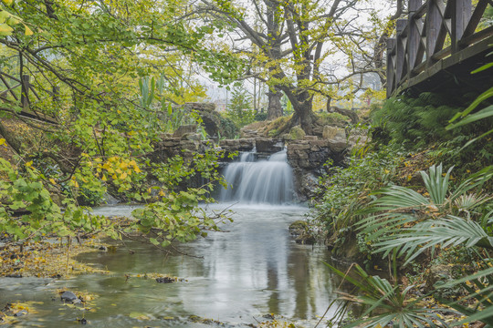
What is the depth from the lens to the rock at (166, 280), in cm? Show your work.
Edge pixels: (155, 279), (175, 279)
Physical size parallel to the image plane ~ 25.6 cm
Apparent size = 175 - 155 = 20 px
Focal length ~ 420 px
Depth = focal length * physical size / apparent size = 420 * 25.6 / 20 = 537.6 cm
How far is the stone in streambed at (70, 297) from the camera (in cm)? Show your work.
Edge pixels: (60, 296), (81, 300)
Physical size parallel to the image plane ~ 22.5 cm
Apparent size = sqrt((81 - 60)**2 + (300 - 296)**2) = 21 px
Depth = focal length * physical size / apparent size = 420 * 22.5 / 21 = 450.0 cm
